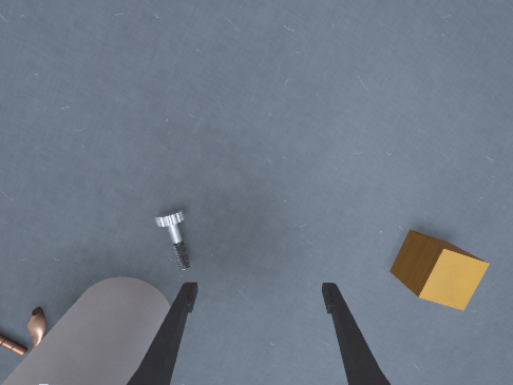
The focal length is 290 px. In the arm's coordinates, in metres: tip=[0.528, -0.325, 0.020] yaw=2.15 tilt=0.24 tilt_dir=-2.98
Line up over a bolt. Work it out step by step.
Bolt: at (172, 224)
Going straight down, the gripper lands at: (249, 230)
Gap right in the image ≈ -0.053 m
Gap up in the image ≈ 0.013 m
Image right, in the arm's axes = (cos(yaw), sin(yaw)) = (cos(2.15), sin(2.15)) = (-0.547, 0.837)
Image up, in the arm's axes = (-sin(yaw), cos(yaw)) = (-0.837, -0.547)
Move = gap right × image right + gap up × image up = -0.053 × (-0.547, 0.837) + 0.013 × (-0.837, -0.547) = (0.018, -0.051) m
Target = tip + move = (0.528, -0.325) + (0.018, -0.051) = (0.546, -0.376) m
Distance to move = √(0.018² + (-0.051)²) = 0.054 m
Lined up before moving (within 0.02 m)? 0.054 ≥ 0.02, so no
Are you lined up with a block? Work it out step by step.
Block: at (438, 270)
Going straight down, the gripper lands at: (249, 230)
Gap right in the image ≈ 0.127 m
Gap up in the image ≈ -0.019 m
Image right, in the arm's axes = (cos(yaw), sin(yaw)) = (cos(2.15), sin(2.15)) = (-0.547, 0.837)
Image up, in the arm's axes = (-sin(yaw), cos(yaw)) = (-0.837, -0.547)
Move = gap right × image right + gap up × image up = 0.127 × (-0.547, 0.837) + (-0.019) × (-0.837, -0.547) = (-0.054, 0.117) m
Target = tip + move = (0.528, -0.325) + (-0.054, 0.117) = (0.474, -0.208) m
Distance to move = √((-0.054)² + 0.117²) = 0.129 m
Lined up (within 0.02 m)? 0.129 ≥ 0.02, so no
